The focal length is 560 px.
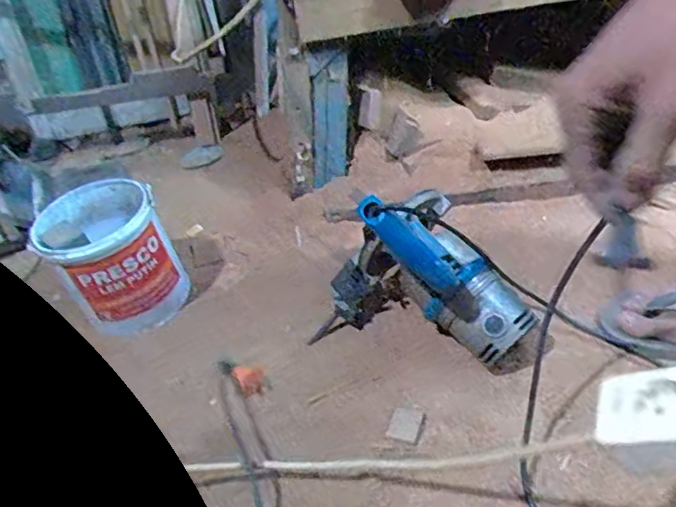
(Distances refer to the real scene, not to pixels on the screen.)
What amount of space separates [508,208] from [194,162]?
0.753m

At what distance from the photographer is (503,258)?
3.190 feet

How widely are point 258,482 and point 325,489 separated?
82 mm

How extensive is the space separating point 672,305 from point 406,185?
442mm

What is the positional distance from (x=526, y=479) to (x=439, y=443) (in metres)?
0.104

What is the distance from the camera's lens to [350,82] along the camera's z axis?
3.053 feet

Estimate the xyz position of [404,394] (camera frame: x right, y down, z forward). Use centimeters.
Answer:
(8.7, 18.3, 72.4)

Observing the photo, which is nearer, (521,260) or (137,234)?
(137,234)

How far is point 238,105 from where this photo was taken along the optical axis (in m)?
1.493

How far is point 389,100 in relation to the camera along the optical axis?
0.968m

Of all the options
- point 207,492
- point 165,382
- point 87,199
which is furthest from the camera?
point 87,199

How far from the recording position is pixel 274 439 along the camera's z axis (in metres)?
0.691

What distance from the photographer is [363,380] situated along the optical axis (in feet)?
2.488

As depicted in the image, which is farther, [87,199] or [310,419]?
[87,199]

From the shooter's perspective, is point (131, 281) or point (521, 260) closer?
point (131, 281)

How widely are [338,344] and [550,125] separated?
0.522 meters

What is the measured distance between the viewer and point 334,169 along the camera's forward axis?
1.008 metres

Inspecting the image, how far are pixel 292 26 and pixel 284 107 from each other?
0.131 metres

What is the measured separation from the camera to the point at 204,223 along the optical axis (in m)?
1.153

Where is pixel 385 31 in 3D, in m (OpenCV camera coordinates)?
(0.074, -0.344, 0.861)

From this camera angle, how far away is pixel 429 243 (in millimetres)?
690

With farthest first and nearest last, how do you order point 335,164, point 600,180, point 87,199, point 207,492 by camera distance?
point 335,164, point 87,199, point 207,492, point 600,180

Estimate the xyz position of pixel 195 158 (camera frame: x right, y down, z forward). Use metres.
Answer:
(-0.347, -0.233, 1.357)
